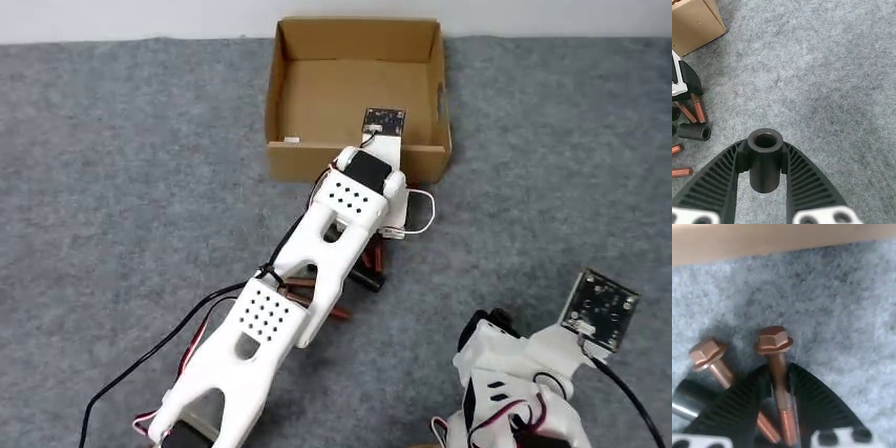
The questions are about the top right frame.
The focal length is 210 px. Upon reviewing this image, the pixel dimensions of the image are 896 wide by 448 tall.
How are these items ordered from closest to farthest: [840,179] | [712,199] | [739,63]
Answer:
[712,199], [840,179], [739,63]

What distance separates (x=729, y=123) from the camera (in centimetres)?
25.0

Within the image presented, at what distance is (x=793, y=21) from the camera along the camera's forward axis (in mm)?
272

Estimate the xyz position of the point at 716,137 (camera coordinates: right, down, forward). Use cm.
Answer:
(-8.1, 3.1, 24.8)

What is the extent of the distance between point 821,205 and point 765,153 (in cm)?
4.0

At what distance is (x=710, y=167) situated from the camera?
9.9 centimetres

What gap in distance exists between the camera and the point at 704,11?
0.804 ft

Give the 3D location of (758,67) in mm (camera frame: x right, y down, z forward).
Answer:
(-33, -56, 264)

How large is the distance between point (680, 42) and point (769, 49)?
0.12 meters

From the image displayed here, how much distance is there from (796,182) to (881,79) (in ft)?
0.58

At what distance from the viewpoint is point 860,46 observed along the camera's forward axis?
244 mm

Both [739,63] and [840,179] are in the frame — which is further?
[739,63]

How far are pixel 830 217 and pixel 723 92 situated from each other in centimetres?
22.0

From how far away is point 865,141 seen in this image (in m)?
0.21

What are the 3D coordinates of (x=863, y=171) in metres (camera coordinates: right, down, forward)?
(0.076, 0.057, 0.206)

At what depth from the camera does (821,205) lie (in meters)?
0.08

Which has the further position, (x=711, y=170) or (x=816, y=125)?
(x=816, y=125)

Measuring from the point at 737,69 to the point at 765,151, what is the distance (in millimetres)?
183

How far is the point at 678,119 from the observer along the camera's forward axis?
26.6 centimetres

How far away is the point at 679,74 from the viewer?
7.98 inches

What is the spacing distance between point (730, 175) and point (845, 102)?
16.5 cm

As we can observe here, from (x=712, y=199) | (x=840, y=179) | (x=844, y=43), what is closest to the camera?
(x=712, y=199)
